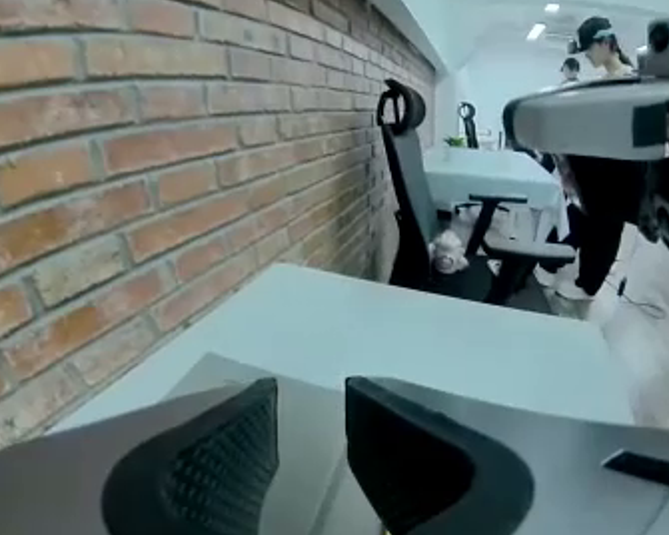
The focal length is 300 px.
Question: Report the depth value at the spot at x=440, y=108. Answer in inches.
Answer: 93.8in

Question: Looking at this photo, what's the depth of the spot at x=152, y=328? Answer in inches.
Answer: 14.8in

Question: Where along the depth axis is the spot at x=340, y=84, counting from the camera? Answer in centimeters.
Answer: 74.3cm

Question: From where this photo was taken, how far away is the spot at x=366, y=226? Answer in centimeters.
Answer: 112.2cm

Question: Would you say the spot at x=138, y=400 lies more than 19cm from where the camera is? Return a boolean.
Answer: True

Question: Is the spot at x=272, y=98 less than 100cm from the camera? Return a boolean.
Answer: True

